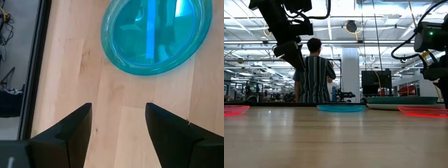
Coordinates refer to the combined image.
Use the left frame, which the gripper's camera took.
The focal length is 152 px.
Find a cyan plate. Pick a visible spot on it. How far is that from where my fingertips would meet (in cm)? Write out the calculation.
Where the fingertips would meet: pixel (119, 112), depth ≈ 11.0 cm
Cyan plate: pixel (155, 34), depth ≈ 22.4 cm
Ahead = object depth - fingertip depth = 22.4 - 11.0 = 11.4 cm
Right of the fingertips ≈ 6.5 cm
Down from the fingertips ≈ -9.5 cm
Total distance = √(ahead² + right² + down²) = √(11.4² + 6.5² + (-9.5)²) = 16.2 cm
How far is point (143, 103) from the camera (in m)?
0.224
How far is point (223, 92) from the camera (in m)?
0.179
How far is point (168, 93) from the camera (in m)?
0.209
